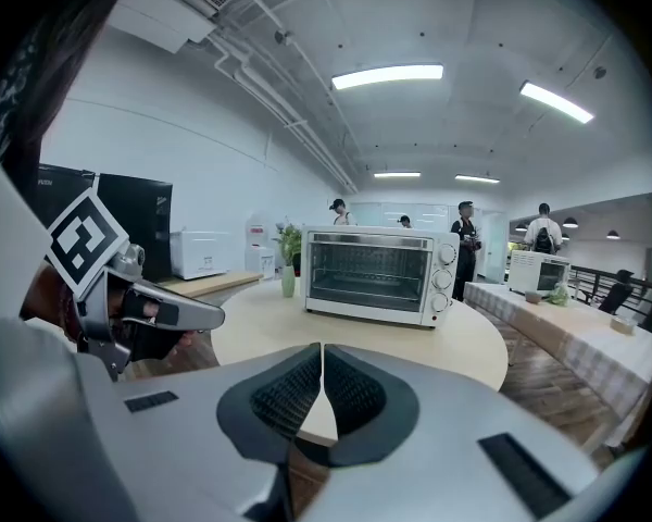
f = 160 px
Looking through the camera, pixel (316, 190) is about 407cm away.
The estimated depth of pixel (381, 220) from the camera is 536cm.
In camera coordinates, pixel (262, 336) has a depth of 39cm.
The range from the camera to pixel (455, 359) is 29cm.
The z-distance from the camera to pixel (324, 135) is 340cm.
